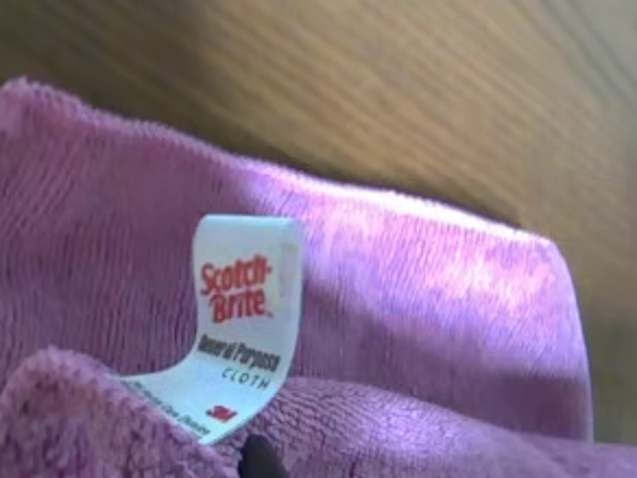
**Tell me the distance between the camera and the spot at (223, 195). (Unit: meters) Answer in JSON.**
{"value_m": 0.176}

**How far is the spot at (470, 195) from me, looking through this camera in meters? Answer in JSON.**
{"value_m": 0.255}

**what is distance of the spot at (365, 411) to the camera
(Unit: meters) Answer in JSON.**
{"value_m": 0.178}

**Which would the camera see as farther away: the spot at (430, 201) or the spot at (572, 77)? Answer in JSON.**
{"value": "spot at (572, 77)"}

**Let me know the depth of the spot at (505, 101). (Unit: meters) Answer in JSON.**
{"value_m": 0.273}

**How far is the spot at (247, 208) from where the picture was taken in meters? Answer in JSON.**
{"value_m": 0.180}

